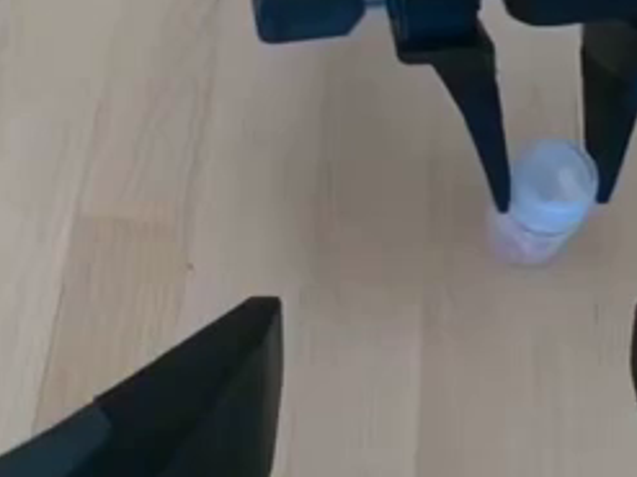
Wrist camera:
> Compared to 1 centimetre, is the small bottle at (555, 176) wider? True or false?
True.
